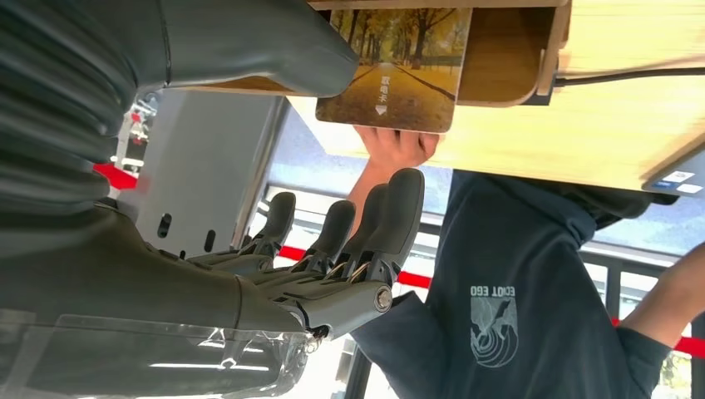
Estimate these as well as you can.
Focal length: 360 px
### Please tell me whether the point at x=534, y=373 or the point at x=507, y=184 is farther from the camera. Tell me briefly.
The more distant is the point at x=507, y=184.

### Tell me: the point at x=563, y=62 or the point at x=451, y=357, which is nearer the camera? Tell me briefly.
Pretty sure it's the point at x=563, y=62.

### How far away does the point at x=652, y=365 sit from the point where this was shot in m? No need to be exact. Tell me briefly.
The camera is 0.39 m from the point at x=652, y=365.

### Camera-to-point at x=481, y=324 range in m? No need to be exact. Tell me briefly.
Around 0.39 m.

### What's the distance from my viewpoint to the point at x=564, y=300 in m? No need to be exact. Tell me briefly.
It's roughly 0.39 m from the lens.

